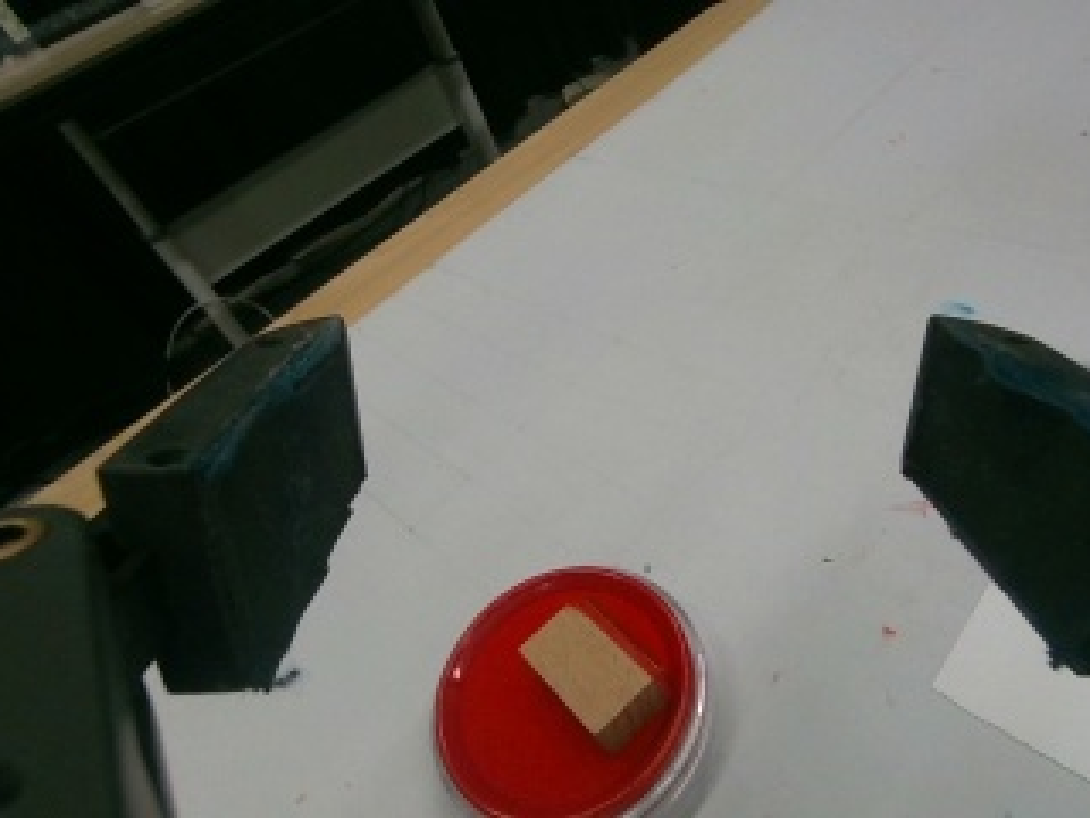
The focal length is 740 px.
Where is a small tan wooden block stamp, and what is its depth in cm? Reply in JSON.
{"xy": [587, 662], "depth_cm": 19.1}
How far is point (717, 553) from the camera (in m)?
0.236
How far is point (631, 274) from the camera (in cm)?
35.8
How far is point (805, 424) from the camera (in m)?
0.262
